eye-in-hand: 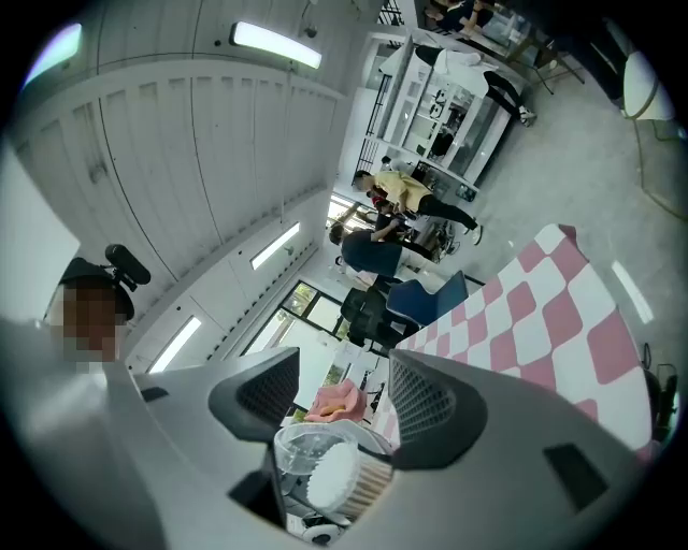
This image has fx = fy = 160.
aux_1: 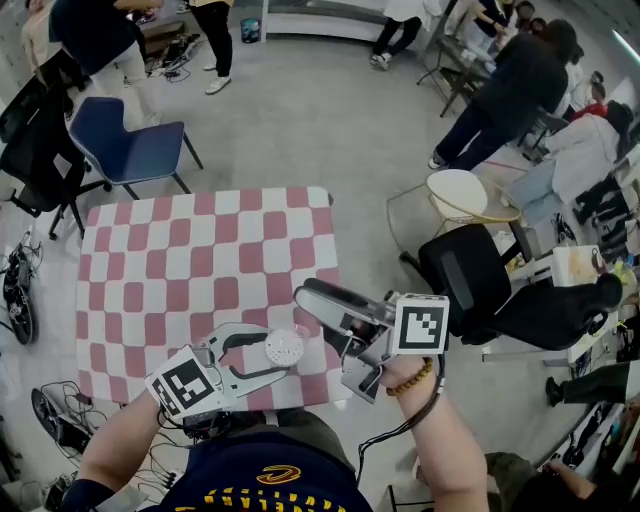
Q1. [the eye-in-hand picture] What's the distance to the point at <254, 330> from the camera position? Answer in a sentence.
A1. Seen from the camera, the point at <254, 330> lies at a depth of 10.5 feet.

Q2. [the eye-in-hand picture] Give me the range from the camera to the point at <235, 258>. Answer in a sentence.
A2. The point at <235, 258> has a depth from the camera of 7.3 feet.

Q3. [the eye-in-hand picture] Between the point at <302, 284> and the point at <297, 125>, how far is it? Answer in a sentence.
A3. The point at <297, 125> and the point at <302, 284> sit about 11.6 feet from each other.

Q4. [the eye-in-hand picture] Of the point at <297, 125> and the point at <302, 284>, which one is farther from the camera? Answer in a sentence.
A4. Of the two, the point at <302, 284> and the point at <297, 125>, the farther is the point at <302, 284>.

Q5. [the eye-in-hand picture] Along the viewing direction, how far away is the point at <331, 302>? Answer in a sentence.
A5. The camera sees the point at <331, 302> at a depth of 14.0 feet.

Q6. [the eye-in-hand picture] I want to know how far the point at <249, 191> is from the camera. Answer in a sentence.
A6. The camera's distance to the point at <249, 191> comes out to 6.1 feet.

